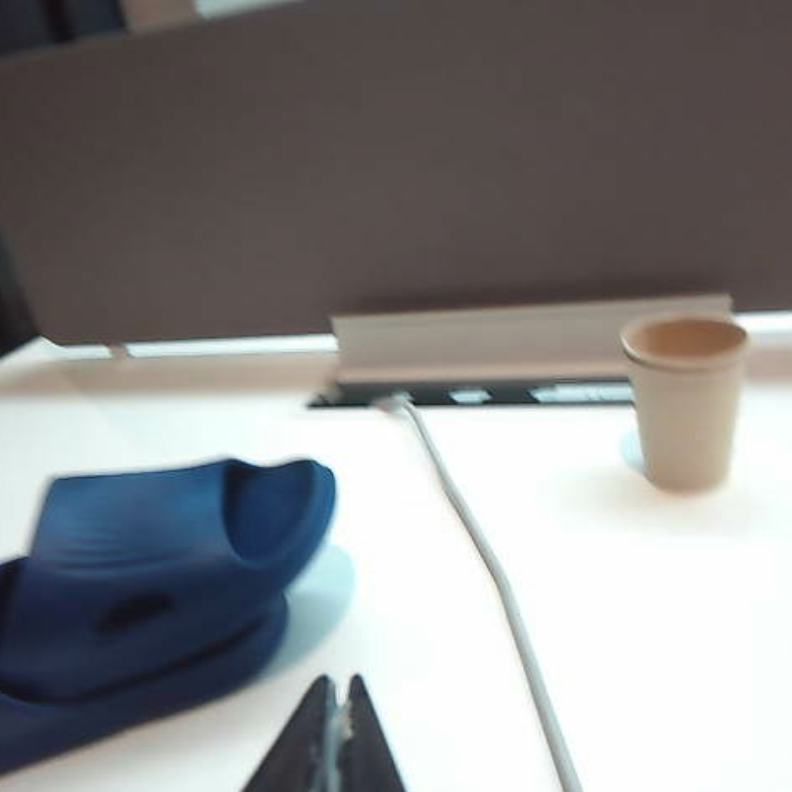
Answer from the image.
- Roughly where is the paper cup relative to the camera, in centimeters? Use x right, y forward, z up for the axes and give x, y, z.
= [17.7, 47.9, -3.8]
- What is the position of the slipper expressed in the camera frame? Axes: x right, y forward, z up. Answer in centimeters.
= [-12.6, 36.0, -9.8]
